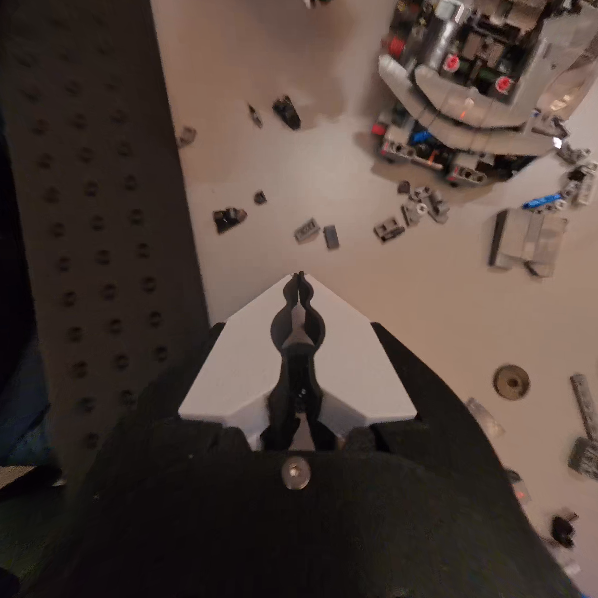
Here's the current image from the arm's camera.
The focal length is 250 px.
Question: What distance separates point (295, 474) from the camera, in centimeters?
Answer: 5.2 centimeters

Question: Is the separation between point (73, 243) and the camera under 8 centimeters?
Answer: no

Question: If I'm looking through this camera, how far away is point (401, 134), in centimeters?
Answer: 16.5 centimeters

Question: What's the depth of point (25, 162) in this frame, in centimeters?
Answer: 15.4 centimeters

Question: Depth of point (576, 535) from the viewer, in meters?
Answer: 0.170 meters

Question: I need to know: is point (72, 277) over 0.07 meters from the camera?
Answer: yes

